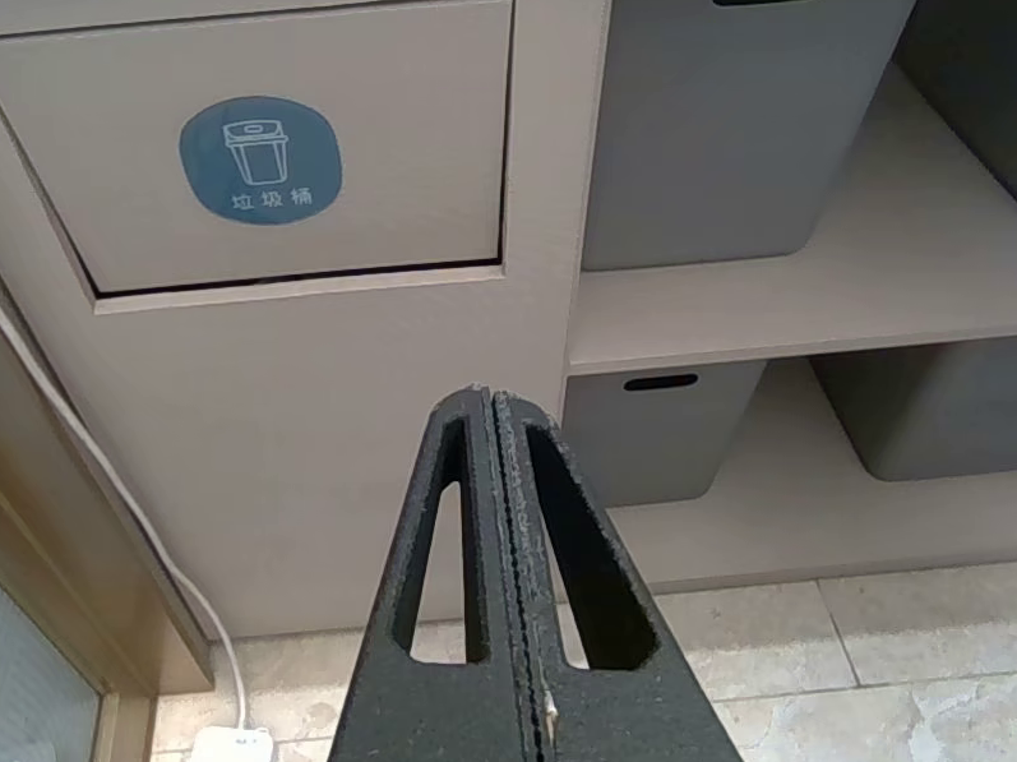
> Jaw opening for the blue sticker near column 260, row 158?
9.8 centimeters
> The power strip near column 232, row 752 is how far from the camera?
93.0 centimeters
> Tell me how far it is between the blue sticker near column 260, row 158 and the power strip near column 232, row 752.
67.3 centimeters
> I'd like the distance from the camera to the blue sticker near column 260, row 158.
52.3 centimeters
